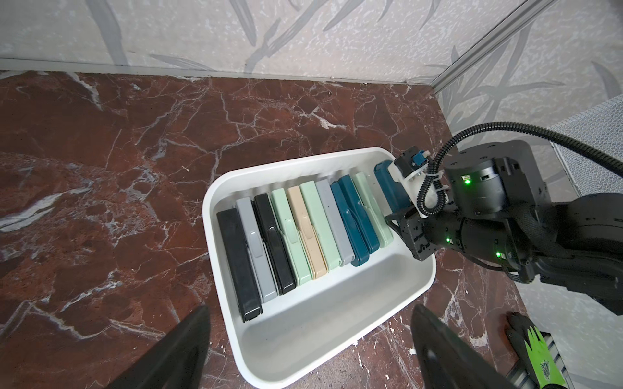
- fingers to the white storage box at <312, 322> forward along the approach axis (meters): 0.15
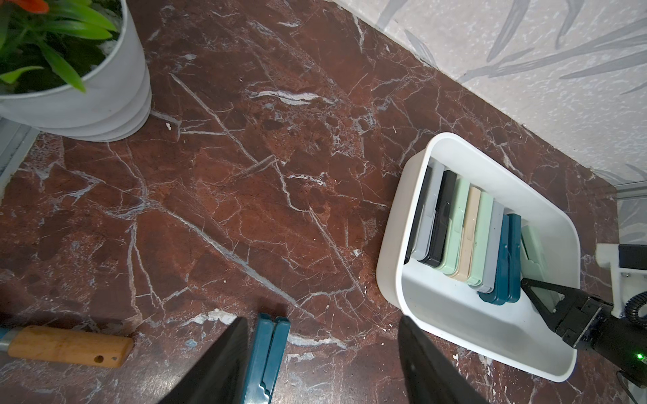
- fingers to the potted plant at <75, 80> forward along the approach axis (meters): 0.10
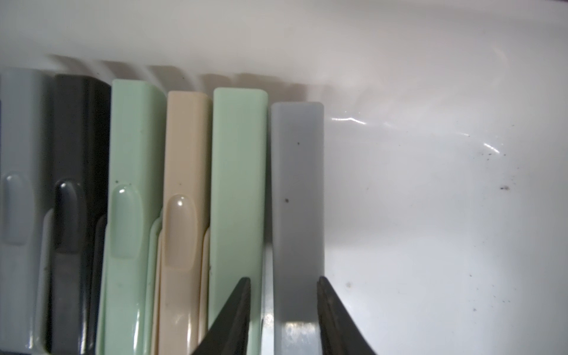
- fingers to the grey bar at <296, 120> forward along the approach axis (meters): 0.04
